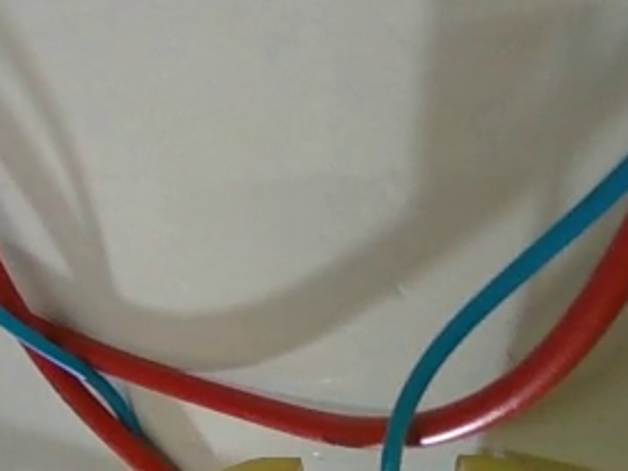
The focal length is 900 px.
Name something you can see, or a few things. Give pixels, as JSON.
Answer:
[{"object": "blue strand", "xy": [396, 437]}]

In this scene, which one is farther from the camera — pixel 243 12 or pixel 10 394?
pixel 10 394

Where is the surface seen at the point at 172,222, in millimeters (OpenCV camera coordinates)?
(-16, -2, 103)

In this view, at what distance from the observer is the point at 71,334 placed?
0.122 meters

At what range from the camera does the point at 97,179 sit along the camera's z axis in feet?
0.349

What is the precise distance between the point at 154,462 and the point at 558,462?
0.189ft

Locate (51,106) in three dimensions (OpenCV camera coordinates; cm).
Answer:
(-3.0, -1.5, 10.5)

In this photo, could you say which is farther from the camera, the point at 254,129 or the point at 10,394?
the point at 10,394

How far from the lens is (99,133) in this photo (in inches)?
4.05

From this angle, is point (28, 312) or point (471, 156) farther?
point (28, 312)

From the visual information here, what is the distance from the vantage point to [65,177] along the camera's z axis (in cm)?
10.9

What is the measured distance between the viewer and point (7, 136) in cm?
11.2

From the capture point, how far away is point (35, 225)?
0.382 feet

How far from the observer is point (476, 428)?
0.087 metres

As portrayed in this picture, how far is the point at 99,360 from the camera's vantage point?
0.119m

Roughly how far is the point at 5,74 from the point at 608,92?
0.071m

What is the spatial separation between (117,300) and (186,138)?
28 mm
